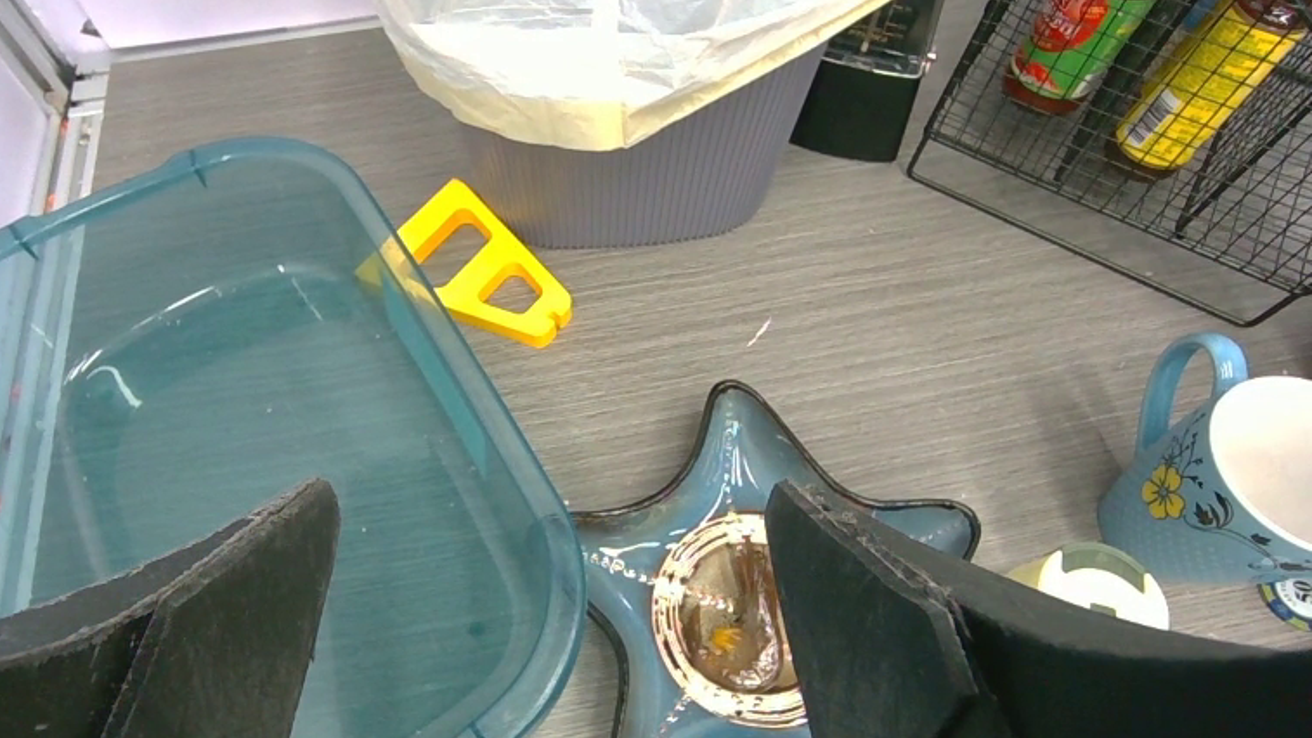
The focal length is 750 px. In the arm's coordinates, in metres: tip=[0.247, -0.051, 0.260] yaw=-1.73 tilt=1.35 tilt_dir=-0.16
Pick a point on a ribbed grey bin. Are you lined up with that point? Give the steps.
Ribbed grey bin: pixel (671, 189)
Spot straight below the gripper: (577, 645)
Gap right in the image ≈ 0.056 m
Gap up in the image ≈ 0.261 m
Image right, in the arm's axes = (cos(yaw), sin(yaw)) = (cos(-1.73), sin(-1.73)) = (-0.159, -0.987)
Image up, in the arm's axes = (-sin(yaw), cos(yaw)) = (0.987, -0.159)
Move = gap right × image right + gap up × image up = 0.056 × (-0.159, -0.987) + 0.261 × (0.987, -0.159) = (0.249, -0.097) m
Target = tip + move = (0.247, -0.051) + (0.249, -0.097) = (0.496, -0.148) m
Distance to move = √(0.249² + (-0.097)²) = 0.267 m
Lined up (within 0.02 m)? 0.267 ≥ 0.02, so no
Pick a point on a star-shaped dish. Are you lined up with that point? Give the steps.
Star-shaped dish: pixel (681, 588)
Spot straight below the gripper: (577, 645)
Gap right in the image ≈ 0.052 m
Gap up in the image ≈ 0.040 m
Image right, in the arm's axes = (cos(yaw), sin(yaw)) = (cos(-1.73), sin(-1.73)) = (-0.159, -0.987)
Image up, in the arm's axes = (-sin(yaw), cos(yaw)) = (0.987, -0.159)
Move = gap right × image right + gap up × image up = 0.052 × (-0.159, -0.987) + 0.040 × (0.987, -0.159) = (0.031, -0.058) m
Target = tip + move = (0.247, -0.051) + (0.031, -0.058) = (0.278, -0.109) m
Distance to move = √(0.031² + (-0.058)²) = 0.066 m
Lined up (within 0.02 m)? 0.066 ≥ 0.02, so no
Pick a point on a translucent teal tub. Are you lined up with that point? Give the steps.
Translucent teal tub: pixel (181, 349)
Spot straight below the gripper: (577, 645)
Gap right in the image ≈ -0.246 m
Gap up in the image ≈ 0.191 m
Image right, in the arm's axes = (cos(yaw), sin(yaw)) = (cos(-1.73), sin(-1.73)) = (-0.159, -0.987)
Image up, in the arm's axes = (-sin(yaw), cos(yaw)) = (0.987, -0.159)
Move = gap right × image right + gap up × image up = -0.246 × (-0.159, -0.987) + 0.191 × (0.987, -0.159) = (0.228, 0.212) m
Target = tip + move = (0.247, -0.051) + (0.228, 0.212) = (0.475, 0.161) m
Distance to move = √(0.228² + 0.212²) = 0.311 m
Lined up (within 0.02 m)? 0.311 ≥ 0.02, so no
